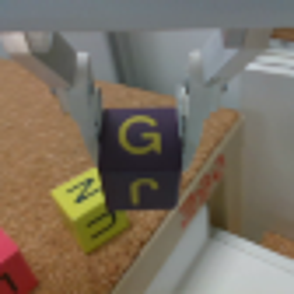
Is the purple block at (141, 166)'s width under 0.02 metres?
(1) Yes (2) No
2
